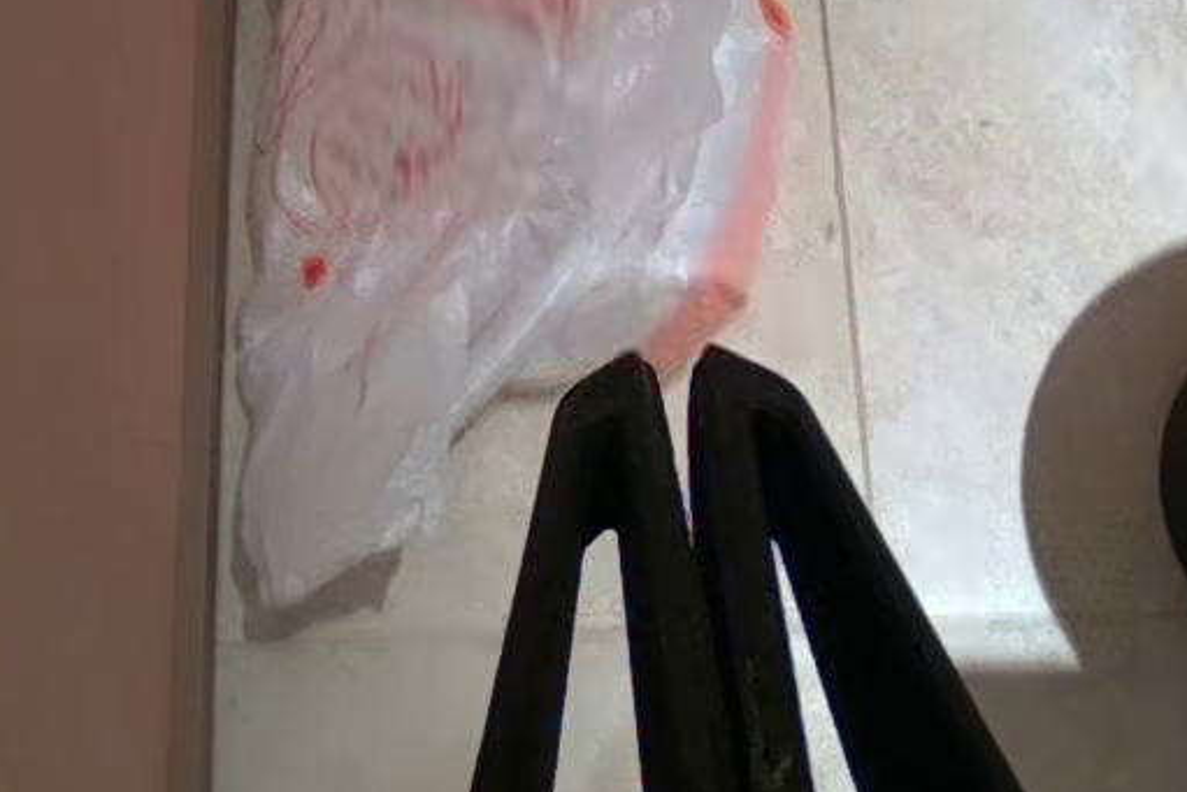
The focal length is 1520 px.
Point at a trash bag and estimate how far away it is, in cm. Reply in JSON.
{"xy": [523, 94], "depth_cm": 65.0}
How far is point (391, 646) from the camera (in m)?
0.672
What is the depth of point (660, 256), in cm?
65.0
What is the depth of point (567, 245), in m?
0.641
